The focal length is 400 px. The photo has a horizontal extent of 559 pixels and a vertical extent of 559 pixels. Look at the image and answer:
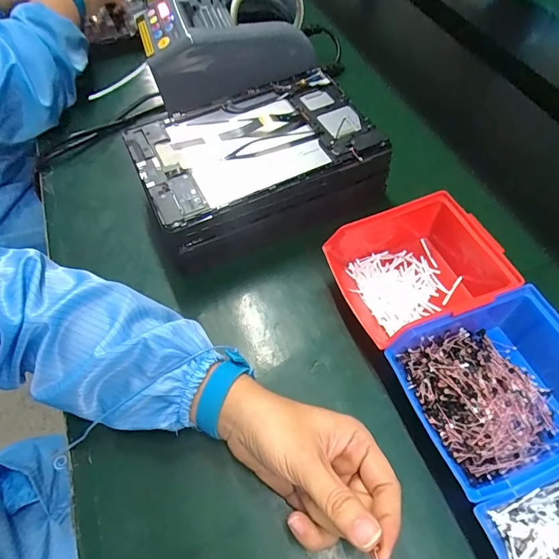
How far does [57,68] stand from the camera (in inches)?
22.41

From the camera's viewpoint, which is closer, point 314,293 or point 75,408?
point 75,408

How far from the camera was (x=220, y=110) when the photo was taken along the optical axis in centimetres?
44.0

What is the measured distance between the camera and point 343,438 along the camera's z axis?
0.904 ft

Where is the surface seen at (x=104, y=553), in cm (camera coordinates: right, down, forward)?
(-12.9, 20.2, 29.7)

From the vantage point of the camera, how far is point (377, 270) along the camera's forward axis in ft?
1.356

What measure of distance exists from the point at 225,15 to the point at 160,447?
473mm

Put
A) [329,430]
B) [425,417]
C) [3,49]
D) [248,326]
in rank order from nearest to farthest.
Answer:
[329,430], [425,417], [248,326], [3,49]

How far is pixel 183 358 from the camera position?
315 millimetres

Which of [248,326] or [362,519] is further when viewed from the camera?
[248,326]

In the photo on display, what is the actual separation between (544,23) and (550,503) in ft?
4.222

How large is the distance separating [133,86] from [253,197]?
0.307 m

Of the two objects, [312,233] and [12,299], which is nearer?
[12,299]

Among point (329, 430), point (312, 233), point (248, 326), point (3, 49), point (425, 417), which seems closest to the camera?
point (329, 430)

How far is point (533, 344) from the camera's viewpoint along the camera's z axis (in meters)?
0.354

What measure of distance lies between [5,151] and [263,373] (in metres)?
0.528

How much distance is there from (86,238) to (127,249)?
0.176 feet

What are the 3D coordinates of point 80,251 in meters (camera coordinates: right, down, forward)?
(-0.224, -0.031, 0.452)

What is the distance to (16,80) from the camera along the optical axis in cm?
50.6

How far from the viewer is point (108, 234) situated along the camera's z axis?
46.4 centimetres

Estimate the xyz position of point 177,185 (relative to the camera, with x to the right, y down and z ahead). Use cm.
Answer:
(-9.7, -9.0, 38.2)

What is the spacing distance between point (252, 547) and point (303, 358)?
152mm

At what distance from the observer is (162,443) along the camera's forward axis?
34.0 cm
